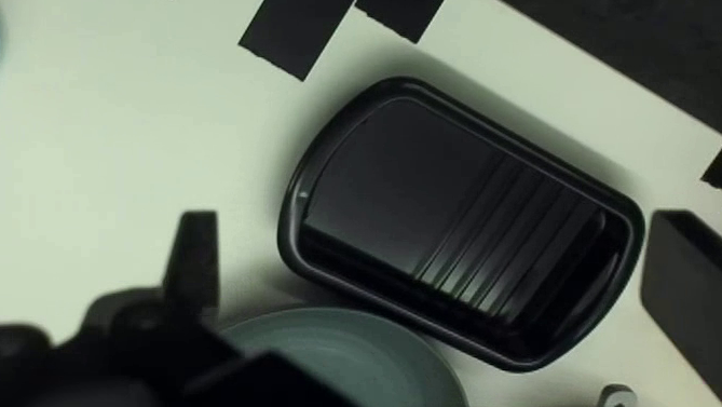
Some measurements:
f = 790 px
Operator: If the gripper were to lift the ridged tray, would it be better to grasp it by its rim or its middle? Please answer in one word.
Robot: Rim
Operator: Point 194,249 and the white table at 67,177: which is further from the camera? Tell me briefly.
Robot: the white table at 67,177
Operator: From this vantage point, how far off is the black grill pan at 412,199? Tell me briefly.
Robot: Estimated at 0.555 meters.
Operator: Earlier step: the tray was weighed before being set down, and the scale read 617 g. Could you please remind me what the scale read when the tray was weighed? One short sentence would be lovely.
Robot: The scale read 617 g.
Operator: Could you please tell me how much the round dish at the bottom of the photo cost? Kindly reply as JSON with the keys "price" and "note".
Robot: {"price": null, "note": "The price can't be told from the photo."}
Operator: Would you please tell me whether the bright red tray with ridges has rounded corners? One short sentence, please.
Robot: The ridged tray does have rounded corners, but it is black rather than red.
